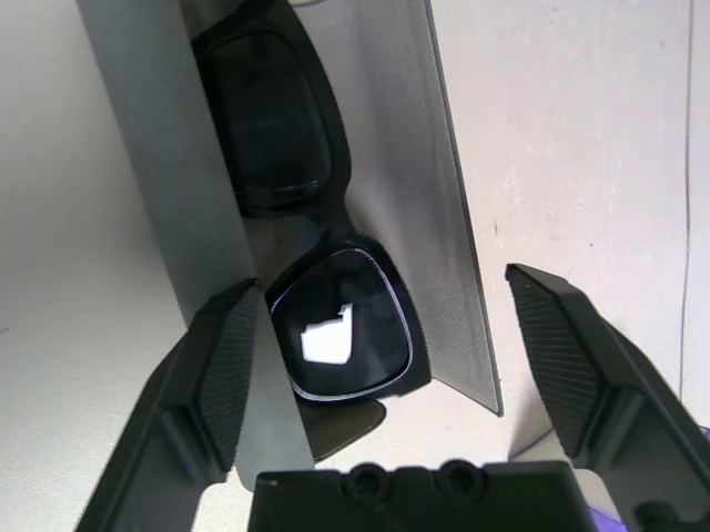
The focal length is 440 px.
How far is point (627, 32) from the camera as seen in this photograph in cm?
26.4

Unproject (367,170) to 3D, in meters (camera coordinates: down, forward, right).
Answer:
(-0.040, 0.181, 0.008)

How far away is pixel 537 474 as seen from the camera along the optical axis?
0.07 metres

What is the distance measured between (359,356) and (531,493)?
0.09m

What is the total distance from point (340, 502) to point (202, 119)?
0.10 meters

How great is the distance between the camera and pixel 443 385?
0.22 m

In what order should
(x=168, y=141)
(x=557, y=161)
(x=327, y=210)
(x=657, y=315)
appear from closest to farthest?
1. (x=168, y=141)
2. (x=327, y=210)
3. (x=557, y=161)
4. (x=657, y=315)

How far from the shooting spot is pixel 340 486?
66mm

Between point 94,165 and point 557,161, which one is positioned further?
point 557,161

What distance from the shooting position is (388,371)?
155mm

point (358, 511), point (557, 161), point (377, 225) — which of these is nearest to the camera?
point (358, 511)

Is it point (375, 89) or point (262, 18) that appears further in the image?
point (375, 89)

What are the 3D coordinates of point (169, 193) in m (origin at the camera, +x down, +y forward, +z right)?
(-0.019, 0.111, -0.046)

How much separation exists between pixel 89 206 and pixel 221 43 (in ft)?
0.21

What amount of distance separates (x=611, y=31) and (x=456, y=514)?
0.30 meters

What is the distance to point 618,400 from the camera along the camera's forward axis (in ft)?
0.25

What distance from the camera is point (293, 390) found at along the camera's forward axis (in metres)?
0.14

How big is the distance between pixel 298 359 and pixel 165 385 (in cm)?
6.5

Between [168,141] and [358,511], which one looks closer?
[358,511]

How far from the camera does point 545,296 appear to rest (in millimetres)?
102

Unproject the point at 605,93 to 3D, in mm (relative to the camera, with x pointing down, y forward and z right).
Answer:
(-104, 261, 155)

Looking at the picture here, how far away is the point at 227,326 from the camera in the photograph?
0.328ft

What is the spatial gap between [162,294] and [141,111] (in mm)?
66
